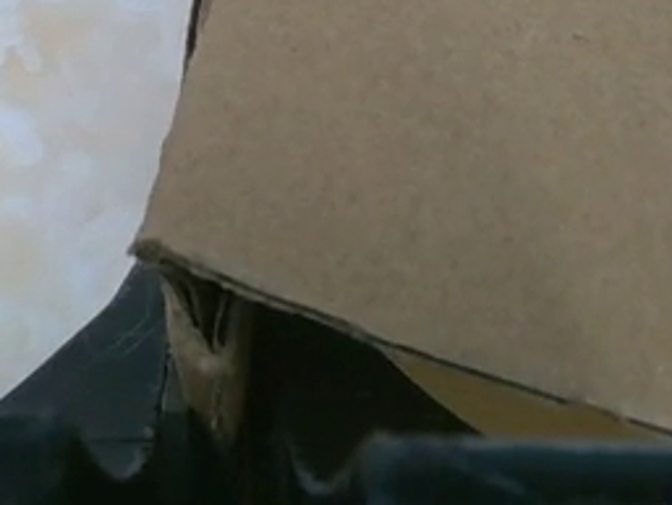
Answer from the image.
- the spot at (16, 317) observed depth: 0.254 m.
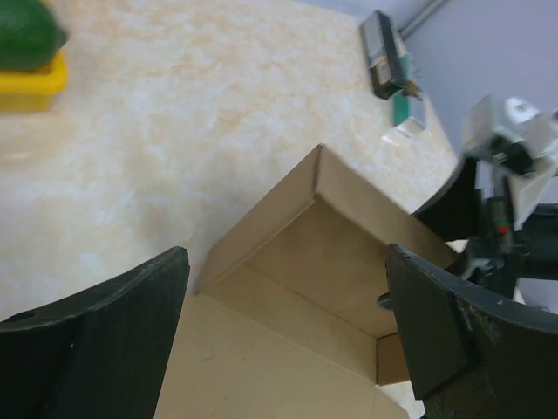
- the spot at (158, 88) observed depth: 0.409 m.
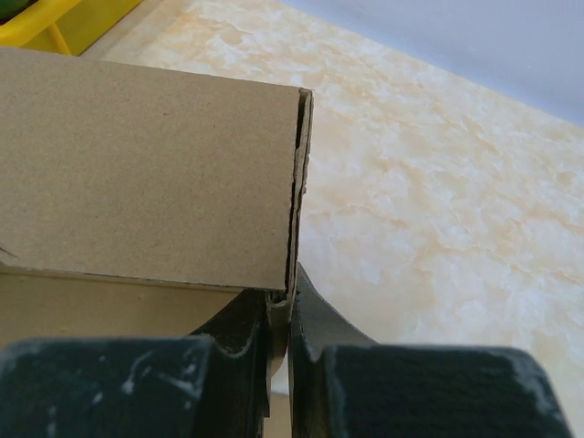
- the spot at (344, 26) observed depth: 0.399 m.
